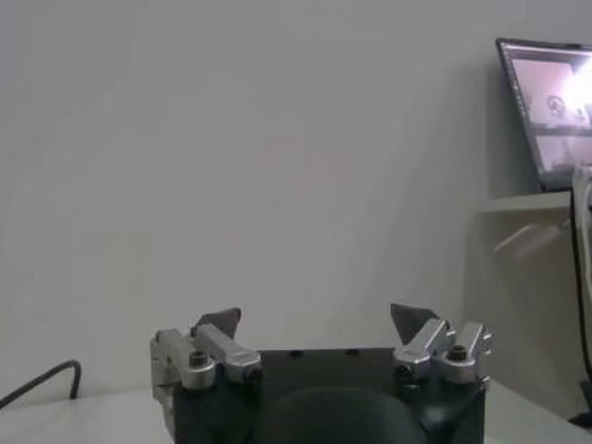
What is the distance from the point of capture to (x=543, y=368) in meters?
0.622

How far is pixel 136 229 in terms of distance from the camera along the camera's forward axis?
19.77 inches

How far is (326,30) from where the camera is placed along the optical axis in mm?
556

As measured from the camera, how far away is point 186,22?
1.687ft

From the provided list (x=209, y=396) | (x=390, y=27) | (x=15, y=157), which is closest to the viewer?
(x=209, y=396)

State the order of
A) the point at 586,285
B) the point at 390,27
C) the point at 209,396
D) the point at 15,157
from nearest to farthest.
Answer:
the point at 209,396, the point at 586,285, the point at 15,157, the point at 390,27

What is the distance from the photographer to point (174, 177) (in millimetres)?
512

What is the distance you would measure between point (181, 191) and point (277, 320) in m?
0.213

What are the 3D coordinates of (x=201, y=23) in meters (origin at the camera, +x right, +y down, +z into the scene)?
(-0.121, -0.256, 0.518)

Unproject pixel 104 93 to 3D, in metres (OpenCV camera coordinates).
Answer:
(-0.235, -0.157, 0.494)

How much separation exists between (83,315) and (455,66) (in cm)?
62.4

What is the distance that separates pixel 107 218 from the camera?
49.5 cm

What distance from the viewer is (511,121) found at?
0.621 meters

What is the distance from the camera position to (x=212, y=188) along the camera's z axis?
0.522 metres

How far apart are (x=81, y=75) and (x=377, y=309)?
0.493m

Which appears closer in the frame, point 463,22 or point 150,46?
point 150,46

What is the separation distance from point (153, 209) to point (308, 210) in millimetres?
201

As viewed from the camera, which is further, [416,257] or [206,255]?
[416,257]

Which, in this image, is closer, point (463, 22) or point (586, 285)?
point (586, 285)

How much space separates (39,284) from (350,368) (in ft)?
1.515

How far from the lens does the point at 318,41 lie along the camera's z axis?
55.3 centimetres

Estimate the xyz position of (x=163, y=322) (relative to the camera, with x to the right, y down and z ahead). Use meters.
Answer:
(-0.169, 0.129, 0.509)
